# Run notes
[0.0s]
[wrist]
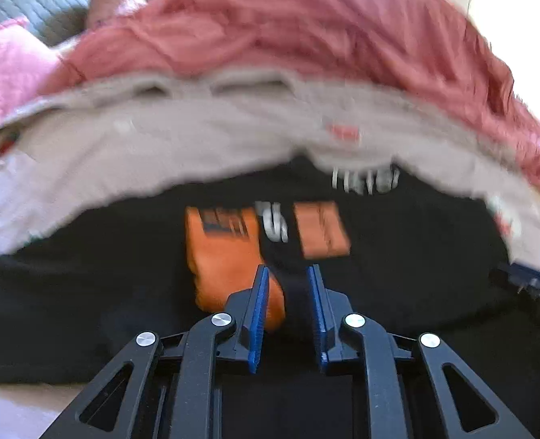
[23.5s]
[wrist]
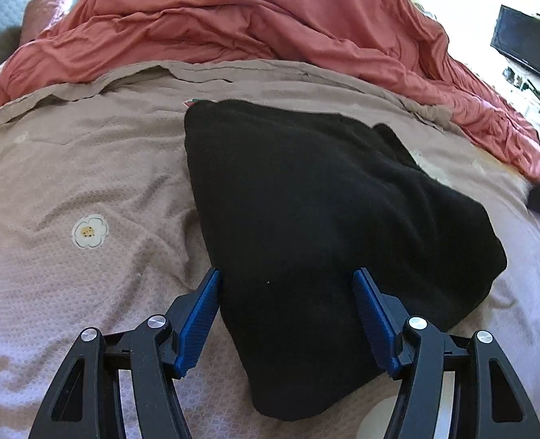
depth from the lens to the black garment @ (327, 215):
0.124 metres.
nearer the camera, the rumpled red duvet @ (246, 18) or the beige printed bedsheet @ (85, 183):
The beige printed bedsheet.
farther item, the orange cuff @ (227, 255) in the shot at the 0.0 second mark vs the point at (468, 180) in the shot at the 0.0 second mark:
The point at (468, 180) in the shot at the 0.0 second mark.
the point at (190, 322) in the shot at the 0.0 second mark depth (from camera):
0.130 metres.
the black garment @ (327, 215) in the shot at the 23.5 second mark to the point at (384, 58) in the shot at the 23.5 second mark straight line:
0.542 metres.
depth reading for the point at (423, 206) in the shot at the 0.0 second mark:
0.241 metres.
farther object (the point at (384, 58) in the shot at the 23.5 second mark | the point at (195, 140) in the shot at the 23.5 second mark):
The point at (384, 58) in the shot at the 23.5 second mark.
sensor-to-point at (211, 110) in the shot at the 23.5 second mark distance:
0.203 metres.
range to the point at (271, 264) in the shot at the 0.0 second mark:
0.167 metres.
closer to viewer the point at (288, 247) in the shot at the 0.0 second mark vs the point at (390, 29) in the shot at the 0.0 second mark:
The point at (288, 247) in the shot at the 0.0 second mark.
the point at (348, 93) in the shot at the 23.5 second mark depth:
0.412 metres.
